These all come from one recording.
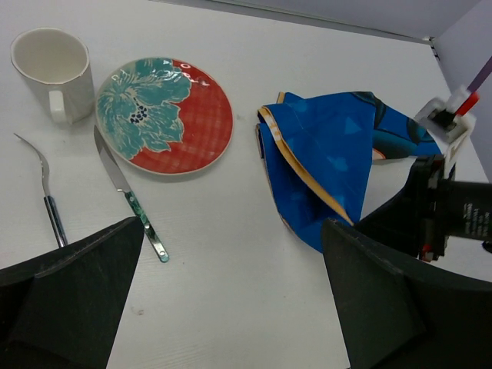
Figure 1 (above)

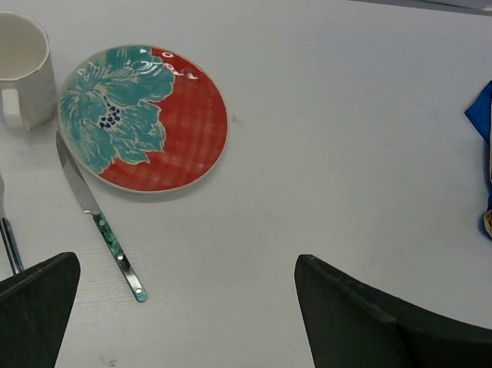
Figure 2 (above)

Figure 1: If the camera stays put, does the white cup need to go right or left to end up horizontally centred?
right
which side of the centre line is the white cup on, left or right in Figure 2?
left
